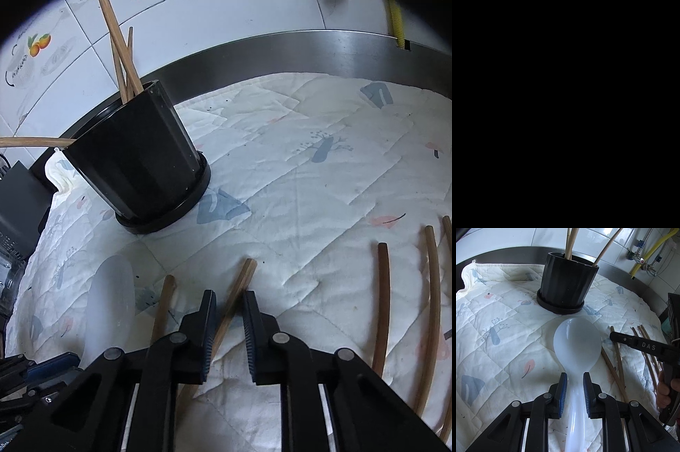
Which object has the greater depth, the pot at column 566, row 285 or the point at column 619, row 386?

The pot at column 566, row 285

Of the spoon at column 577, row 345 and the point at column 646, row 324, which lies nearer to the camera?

The spoon at column 577, row 345

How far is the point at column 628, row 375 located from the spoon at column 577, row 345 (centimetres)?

11.1 cm

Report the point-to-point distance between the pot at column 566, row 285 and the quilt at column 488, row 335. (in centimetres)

15.7 cm

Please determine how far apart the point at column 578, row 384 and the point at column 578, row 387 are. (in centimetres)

0.5 cm

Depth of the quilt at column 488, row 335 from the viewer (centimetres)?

14.0 cm

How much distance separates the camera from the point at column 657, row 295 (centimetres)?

41.0 cm

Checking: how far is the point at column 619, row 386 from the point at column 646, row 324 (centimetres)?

31.5 cm

